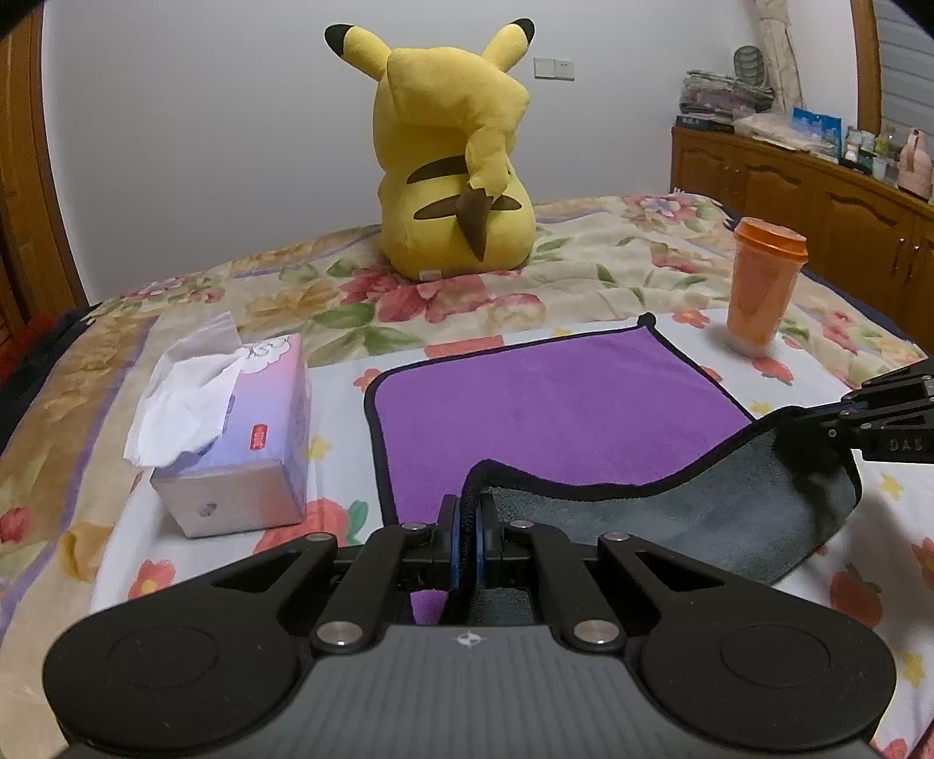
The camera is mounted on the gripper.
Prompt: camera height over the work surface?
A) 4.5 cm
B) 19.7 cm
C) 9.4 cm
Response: B

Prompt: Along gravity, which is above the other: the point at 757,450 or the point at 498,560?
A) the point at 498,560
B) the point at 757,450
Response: A

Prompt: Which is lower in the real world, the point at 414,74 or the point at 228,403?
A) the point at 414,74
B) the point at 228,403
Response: B

